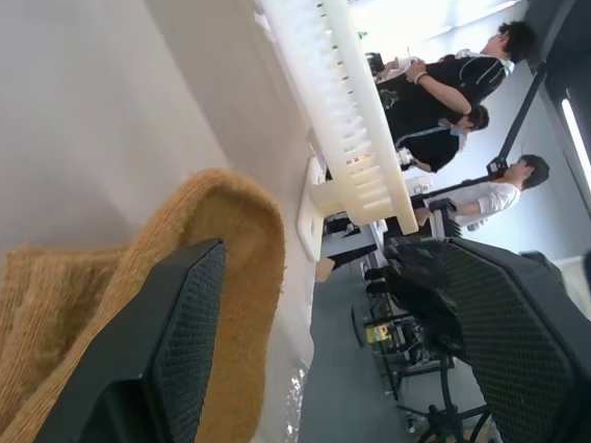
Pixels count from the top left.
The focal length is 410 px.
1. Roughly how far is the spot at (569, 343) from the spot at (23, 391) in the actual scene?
Approx. 11.2 centimeters.
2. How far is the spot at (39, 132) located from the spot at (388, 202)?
Approx. 21.3 centimeters.
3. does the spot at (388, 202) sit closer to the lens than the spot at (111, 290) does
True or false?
False.
